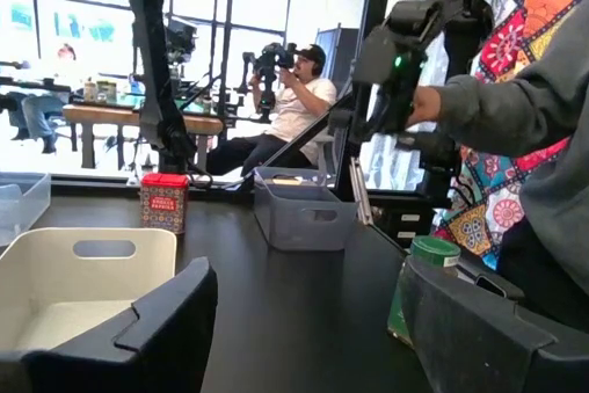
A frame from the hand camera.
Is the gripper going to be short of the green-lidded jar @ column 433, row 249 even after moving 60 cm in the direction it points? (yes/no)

no

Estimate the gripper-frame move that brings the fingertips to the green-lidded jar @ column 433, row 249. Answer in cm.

14 cm to the right; 10 cm down; 23 cm forward

